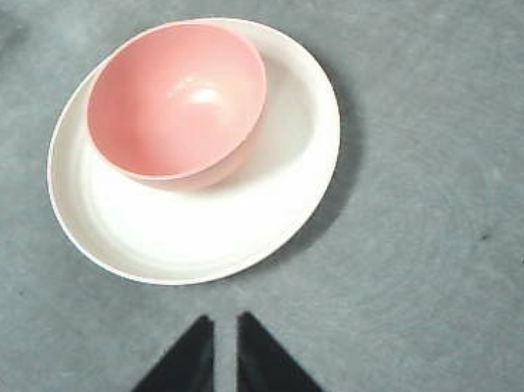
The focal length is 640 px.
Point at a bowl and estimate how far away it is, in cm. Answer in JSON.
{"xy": [177, 94], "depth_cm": 45.5}
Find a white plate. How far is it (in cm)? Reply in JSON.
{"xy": [149, 234], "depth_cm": 42.7}
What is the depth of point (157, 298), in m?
0.411
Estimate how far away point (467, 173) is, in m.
0.398
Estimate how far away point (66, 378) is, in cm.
40.2
